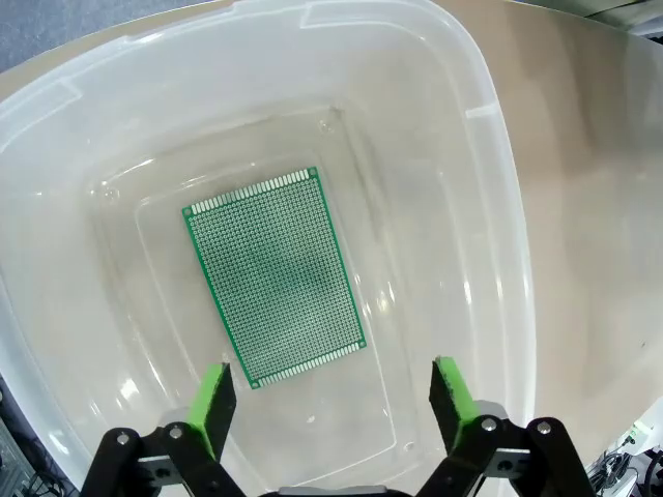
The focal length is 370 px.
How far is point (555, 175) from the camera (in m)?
0.27
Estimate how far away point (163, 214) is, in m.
0.19
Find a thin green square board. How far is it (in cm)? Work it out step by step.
Location: (263, 237)
Edges: (214, 299), (341, 257)
Apparent size = sqrt((341 - 214)^2 + (299 - 257)^2) = 134 px
True size ≈ 7.9 cm
Distance = focal length * true size / apparent size = 370 * 7.9 / 134 = 21.8 cm
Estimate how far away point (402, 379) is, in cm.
25.8
